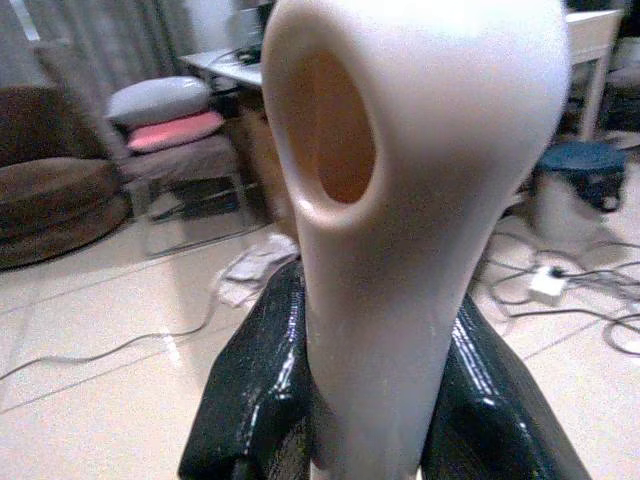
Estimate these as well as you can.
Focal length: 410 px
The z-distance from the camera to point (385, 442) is 62 mm.
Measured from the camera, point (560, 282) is 1147 mm away.
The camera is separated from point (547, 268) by 1201 mm.
